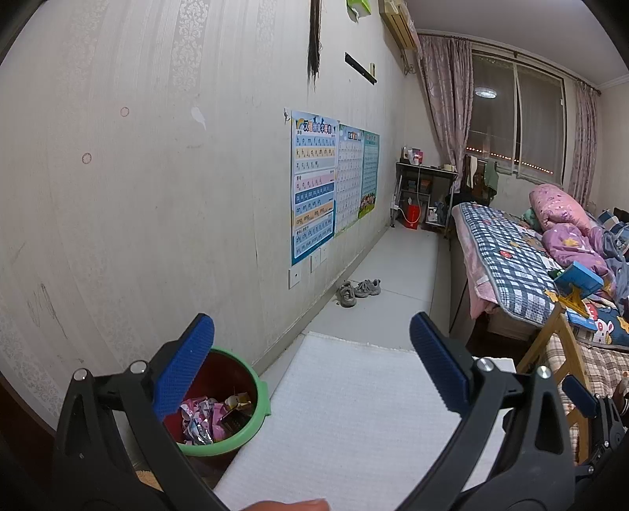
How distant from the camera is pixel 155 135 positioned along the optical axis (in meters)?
0.370

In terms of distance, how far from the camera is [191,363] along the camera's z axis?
8.7 cm

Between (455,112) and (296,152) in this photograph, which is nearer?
(296,152)

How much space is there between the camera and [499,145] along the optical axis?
205.8 cm

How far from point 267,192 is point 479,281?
816 mm

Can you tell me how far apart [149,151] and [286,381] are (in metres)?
0.527

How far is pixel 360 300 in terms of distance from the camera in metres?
1.397

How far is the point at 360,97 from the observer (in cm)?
121.3

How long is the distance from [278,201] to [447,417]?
0.761 m

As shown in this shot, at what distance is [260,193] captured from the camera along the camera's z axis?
70.4 cm

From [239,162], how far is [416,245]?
77.57 inches

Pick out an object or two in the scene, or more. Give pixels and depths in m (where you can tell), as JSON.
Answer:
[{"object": "curtained window", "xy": [515, 118]}, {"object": "blue plaid cover", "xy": [507, 252], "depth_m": 0.905}, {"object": "small desk", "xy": [425, 193], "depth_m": 2.594}]

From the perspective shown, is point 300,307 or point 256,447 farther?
point 300,307

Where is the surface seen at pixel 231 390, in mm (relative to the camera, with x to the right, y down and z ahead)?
(-189, 336, 469)

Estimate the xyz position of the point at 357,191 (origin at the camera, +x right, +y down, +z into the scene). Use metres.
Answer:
(0.270, -0.339, 1.454)

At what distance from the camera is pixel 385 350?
0.491 m

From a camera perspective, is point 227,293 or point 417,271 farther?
point 417,271

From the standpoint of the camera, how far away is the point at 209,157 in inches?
20.06
